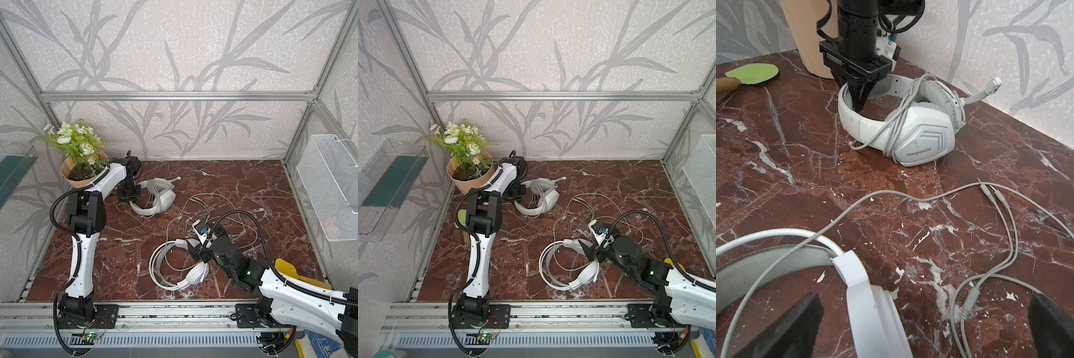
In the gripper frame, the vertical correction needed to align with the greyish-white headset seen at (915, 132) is 1.0 centimeters up.
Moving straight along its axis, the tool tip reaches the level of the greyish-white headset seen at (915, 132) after 24.2 centimeters.
